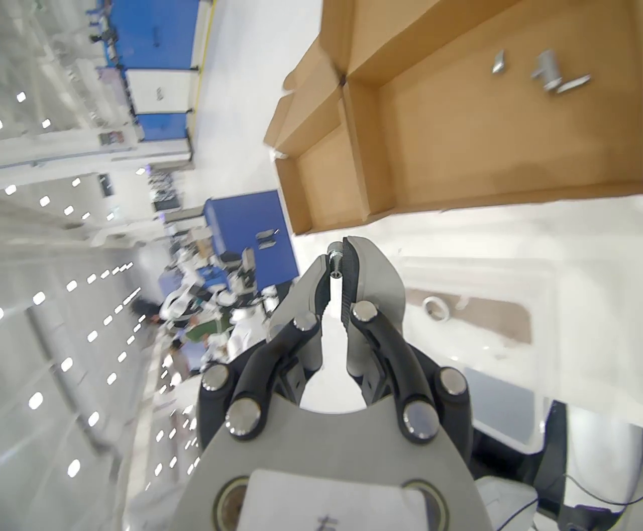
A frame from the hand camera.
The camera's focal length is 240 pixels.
What's the as-the-crow-flies distance from the point at <133, 308> to the point at <409, 15>?
A) 12505 mm
B) 29248 mm
C) 19124 mm
D) 8177 mm
Answer:
D
Range to the point at <175, 66>?
A) 3682 mm
B) 7551 mm
Answer:
A
Find the depth of the point at <302, 90>.
A) 1262 mm
B) 505 mm
C) 798 mm
Answer:
B
farther from camera: the point at <331, 56> or the point at <409, 15>?
A) the point at <331, 56>
B) the point at <409, 15>
Answer:
A
Camera distance of the point at <155, 436>?
A) 4567 mm
B) 2375 mm
Answer:
A
